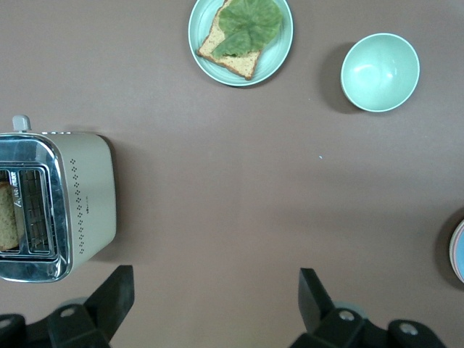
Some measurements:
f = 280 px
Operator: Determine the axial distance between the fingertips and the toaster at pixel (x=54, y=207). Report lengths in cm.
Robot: Around 28.9 centimetres.
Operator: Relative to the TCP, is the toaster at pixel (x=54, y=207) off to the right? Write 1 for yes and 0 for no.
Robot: 0
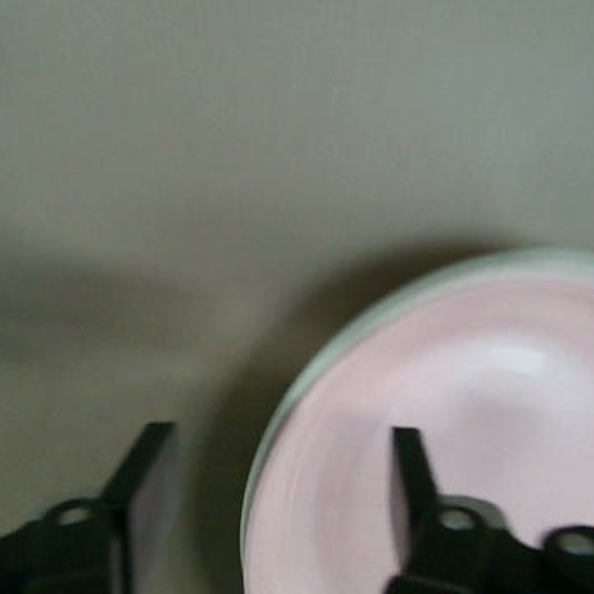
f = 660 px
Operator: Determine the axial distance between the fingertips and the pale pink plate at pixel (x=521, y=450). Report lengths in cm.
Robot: Around 8.3 centimetres.
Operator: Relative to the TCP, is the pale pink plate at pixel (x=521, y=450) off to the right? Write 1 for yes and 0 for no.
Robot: 1
